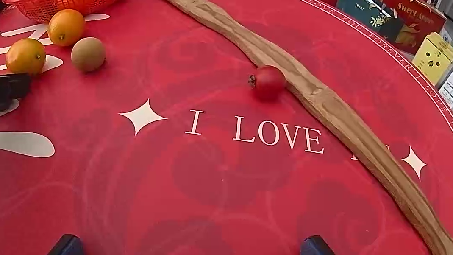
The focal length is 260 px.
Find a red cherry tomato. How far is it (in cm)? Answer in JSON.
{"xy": [267, 81], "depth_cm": 14.6}
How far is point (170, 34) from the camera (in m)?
0.20
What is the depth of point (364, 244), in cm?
10.9
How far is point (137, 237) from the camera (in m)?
0.11
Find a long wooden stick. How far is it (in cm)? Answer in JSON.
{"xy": [328, 102], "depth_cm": 14.9}
